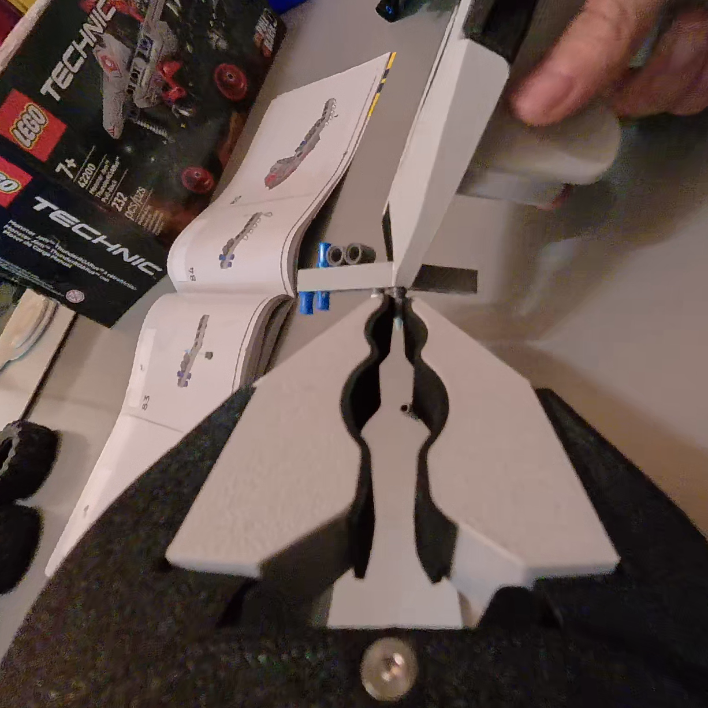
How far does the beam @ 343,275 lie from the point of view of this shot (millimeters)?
157
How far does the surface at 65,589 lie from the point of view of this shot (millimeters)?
65
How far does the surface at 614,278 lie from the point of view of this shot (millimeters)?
163
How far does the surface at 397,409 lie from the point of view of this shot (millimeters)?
199
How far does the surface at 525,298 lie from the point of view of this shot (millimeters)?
182
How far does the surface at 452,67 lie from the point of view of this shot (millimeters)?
116
